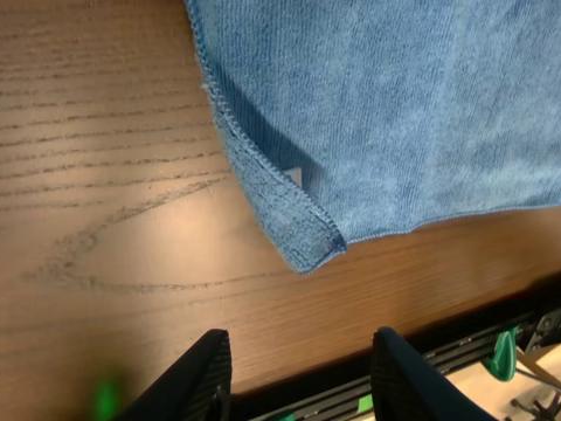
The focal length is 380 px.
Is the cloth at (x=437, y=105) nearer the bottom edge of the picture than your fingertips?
no
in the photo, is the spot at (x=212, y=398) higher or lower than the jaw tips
lower
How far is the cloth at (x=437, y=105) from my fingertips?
0.173 meters
